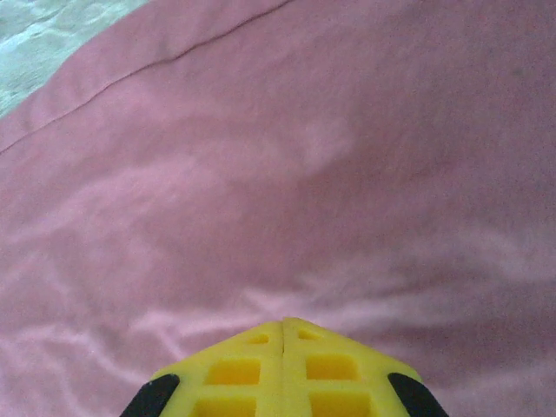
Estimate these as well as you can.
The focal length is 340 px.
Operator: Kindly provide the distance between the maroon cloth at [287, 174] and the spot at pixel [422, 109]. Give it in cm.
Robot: Roughly 4.2 cm.
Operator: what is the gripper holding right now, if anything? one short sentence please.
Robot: it doesn't appear to be holding anything.
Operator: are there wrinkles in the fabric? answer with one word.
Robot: yes
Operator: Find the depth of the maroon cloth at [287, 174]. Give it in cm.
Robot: Its depth is about 10.6 cm.
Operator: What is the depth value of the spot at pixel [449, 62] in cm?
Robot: Somewhere near 8.7 cm.
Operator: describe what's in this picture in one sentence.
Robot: a wrinkled dusky pink cloth with a stitched hem fills most of the view, with a pale greenish surface in the top left corner and yellow gripper fingers at the bottom.
